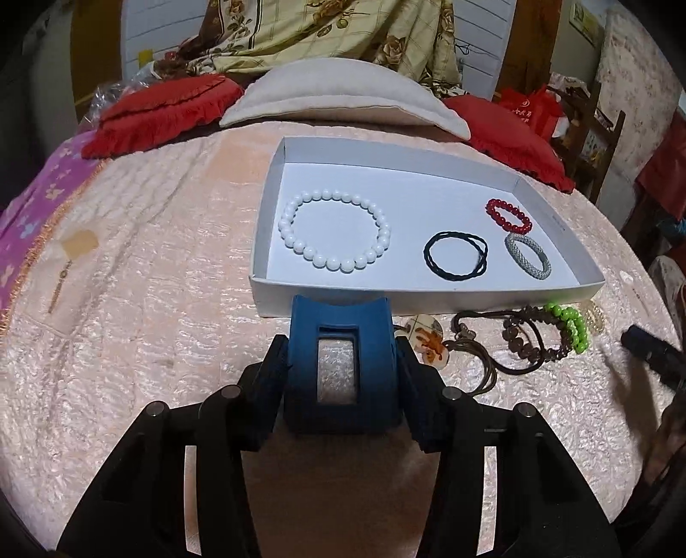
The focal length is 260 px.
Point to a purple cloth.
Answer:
(30, 214)

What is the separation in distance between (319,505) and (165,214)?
0.24 meters

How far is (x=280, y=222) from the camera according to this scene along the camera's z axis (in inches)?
7.79

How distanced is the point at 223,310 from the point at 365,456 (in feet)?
0.37

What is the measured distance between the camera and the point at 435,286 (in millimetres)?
179

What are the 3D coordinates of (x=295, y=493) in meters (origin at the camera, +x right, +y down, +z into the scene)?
(-0.020, 0.096, 0.090)

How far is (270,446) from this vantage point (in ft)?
0.34

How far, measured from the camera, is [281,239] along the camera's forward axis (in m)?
0.19

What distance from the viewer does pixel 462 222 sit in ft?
0.79

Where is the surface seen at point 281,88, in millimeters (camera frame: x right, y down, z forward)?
(-94, -313, 338)

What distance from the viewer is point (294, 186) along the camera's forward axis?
24.4cm

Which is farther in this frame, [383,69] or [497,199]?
[383,69]

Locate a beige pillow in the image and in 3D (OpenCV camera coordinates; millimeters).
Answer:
(338, 92), at (-1, -303, 347)

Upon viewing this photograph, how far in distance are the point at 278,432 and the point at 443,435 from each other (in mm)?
80

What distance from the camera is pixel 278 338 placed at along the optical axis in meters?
0.11

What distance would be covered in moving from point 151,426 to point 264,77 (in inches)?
20.05

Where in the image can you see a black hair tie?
[455, 256]

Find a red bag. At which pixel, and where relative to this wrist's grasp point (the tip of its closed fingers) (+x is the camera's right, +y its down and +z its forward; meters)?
[531,107], offset (0.896, -0.844, 0.648)

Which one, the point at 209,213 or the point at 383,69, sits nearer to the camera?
the point at 209,213

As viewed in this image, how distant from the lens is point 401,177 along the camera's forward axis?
0.932 ft

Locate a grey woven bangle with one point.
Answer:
[527, 257]

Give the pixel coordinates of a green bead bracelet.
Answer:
[570, 328]
